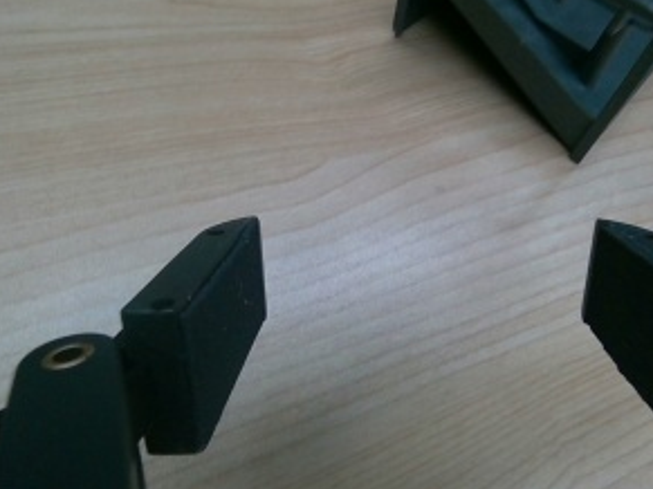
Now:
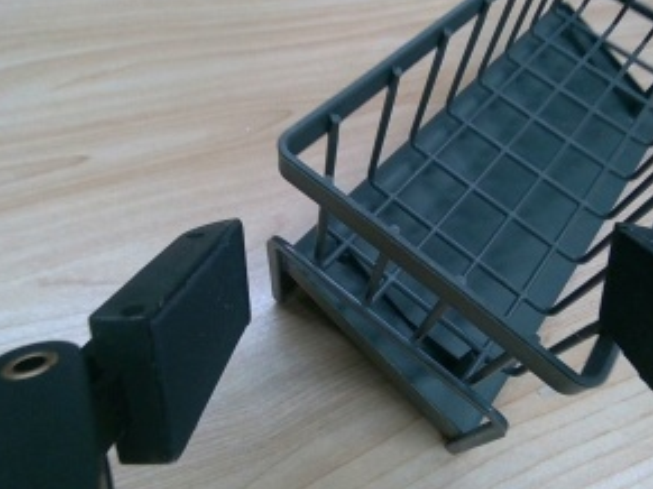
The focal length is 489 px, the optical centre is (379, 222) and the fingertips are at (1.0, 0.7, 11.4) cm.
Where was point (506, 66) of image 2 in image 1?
out of view
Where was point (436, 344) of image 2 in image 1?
[568, 40]
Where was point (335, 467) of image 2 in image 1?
[464, 159]
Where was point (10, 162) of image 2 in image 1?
out of view
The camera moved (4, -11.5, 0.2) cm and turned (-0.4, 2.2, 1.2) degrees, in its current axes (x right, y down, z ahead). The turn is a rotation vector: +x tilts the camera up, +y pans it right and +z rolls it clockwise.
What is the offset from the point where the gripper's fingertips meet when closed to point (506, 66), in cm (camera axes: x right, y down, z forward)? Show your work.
Match in image 1: out of view, so can't triangulate
Depth ≈ 28.1 cm
Right of the camera = (x - centre x) · depth / focal length = (506 - 379) · 28.1 / 489 = 7.3 cm
Down from the camera = (y - centre y) · depth / focal length = (66 - 222) · 28.1 / 489 = -9.0 cm
From the fingertips = (right, down, depth) - fingertips = (7.3, -9.0, 28.1) - (1.0, 0.7, 11.4) = (6.3, -9.7, 16.7) cm
Between the fingers? no
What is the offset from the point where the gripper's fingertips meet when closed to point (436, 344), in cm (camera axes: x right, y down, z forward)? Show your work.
Match in image 1: (568, 40)
Lens distortion: small
With the camera's turn undone = (568, 40) rotated by (0.4, -2.2, -1.2) degrees = (543, 35)
Disparity in y = 35 - 344 = -309 px
Pixels from centre = 35 - 222 = -187 px
Depth = (focal length · move down - pixels from centre · move ahead) / disparity = (489 · (-11.5) - (-187) · 0.2) / (-309) = (-5623.5 - (-37.4)) / (-309) = -5586.1 / (-309) = 18.1 cm
Right of the camera = (x - centre x) · depth / focal length = (436 - 379) · 18.1 / 489 = 2.1 cm
Down from the camera = (y - centre y) · depth / focal length = (344 - 222) · 18.1 / 489 = 4.5 cm
From the fingertips = (right, down, depth) - fingertips = (2.1, 4.5, 18.1) - (1.0, 0.7, 11.4) = (1.1, 3.8, 6.7) cm
Between the fingers? no
